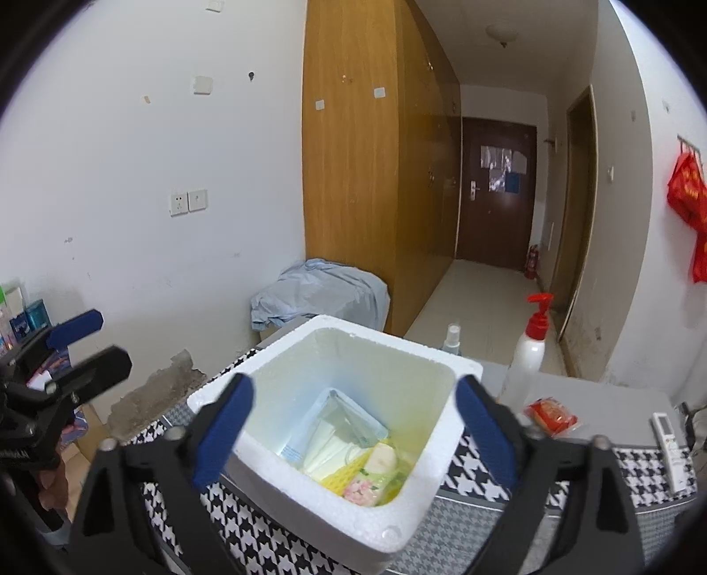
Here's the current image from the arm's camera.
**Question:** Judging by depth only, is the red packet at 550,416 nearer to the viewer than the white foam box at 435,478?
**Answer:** no

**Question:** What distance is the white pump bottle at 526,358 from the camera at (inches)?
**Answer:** about 10.4 inches

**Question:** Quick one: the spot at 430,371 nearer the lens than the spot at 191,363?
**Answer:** yes

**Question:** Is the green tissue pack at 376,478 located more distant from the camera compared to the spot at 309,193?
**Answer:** no

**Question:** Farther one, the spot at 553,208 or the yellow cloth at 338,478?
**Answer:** the spot at 553,208

